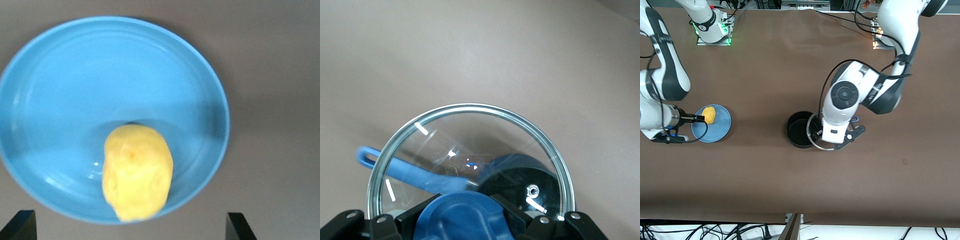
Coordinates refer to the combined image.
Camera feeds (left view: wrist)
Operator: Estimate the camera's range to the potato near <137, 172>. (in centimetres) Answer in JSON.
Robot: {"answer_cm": 26.3}
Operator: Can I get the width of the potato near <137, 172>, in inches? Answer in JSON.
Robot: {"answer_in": 2.3}
